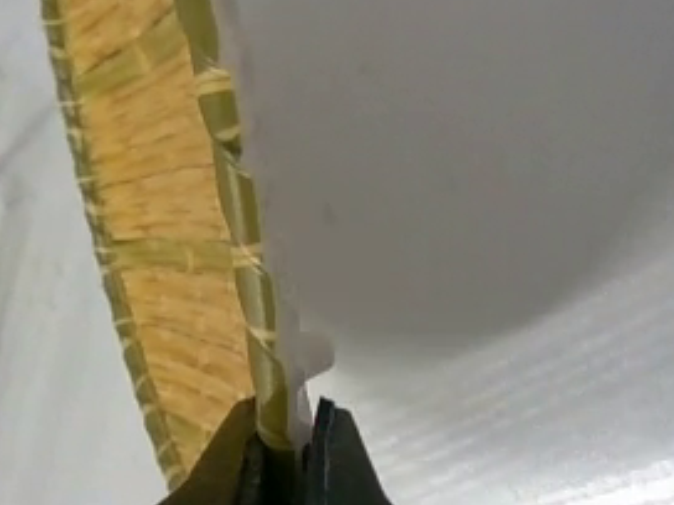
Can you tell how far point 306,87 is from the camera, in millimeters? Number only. 262
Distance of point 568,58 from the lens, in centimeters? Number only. 22.2
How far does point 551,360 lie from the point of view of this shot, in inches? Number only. 9.3
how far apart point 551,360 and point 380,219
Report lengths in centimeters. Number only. 5.7
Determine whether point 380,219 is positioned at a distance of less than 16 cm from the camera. Nope.
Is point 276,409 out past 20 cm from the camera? Nope.
